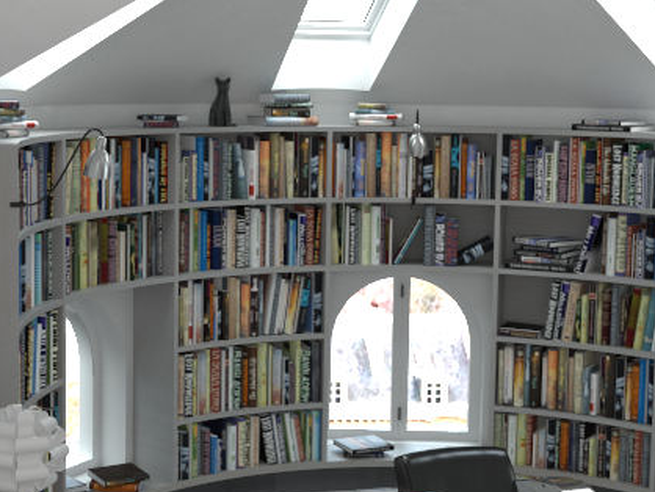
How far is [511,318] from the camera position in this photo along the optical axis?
8.06 metres

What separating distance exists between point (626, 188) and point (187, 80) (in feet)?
7.85

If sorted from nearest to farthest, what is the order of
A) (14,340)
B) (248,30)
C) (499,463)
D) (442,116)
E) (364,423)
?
(14,340) → (499,463) → (248,30) → (442,116) → (364,423)

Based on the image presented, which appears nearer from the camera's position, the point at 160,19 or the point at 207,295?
the point at 160,19

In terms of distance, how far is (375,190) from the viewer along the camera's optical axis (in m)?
7.76

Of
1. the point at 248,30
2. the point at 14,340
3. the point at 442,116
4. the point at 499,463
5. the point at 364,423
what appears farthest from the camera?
the point at 364,423

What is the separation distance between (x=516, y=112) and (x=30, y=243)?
310 cm

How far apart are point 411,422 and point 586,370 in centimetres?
2692

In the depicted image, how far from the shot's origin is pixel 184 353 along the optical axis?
24.2ft

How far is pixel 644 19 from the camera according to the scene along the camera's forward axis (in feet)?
23.4

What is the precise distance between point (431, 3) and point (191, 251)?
5.91ft

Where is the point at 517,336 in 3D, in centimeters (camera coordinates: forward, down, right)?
(777, 50, 105)

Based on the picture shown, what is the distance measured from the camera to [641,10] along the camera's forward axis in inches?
279

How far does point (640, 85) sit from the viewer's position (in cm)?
746

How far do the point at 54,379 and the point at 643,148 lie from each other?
10.9 ft

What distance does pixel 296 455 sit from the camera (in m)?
7.82

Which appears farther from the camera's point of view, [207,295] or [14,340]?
[207,295]

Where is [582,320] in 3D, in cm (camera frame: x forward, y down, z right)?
(764, 40, 138)

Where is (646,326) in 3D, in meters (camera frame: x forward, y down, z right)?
(7.47, 0.42, 1.68)

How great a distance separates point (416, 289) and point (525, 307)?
26126 mm

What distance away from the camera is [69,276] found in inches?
259

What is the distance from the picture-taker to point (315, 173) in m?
7.63
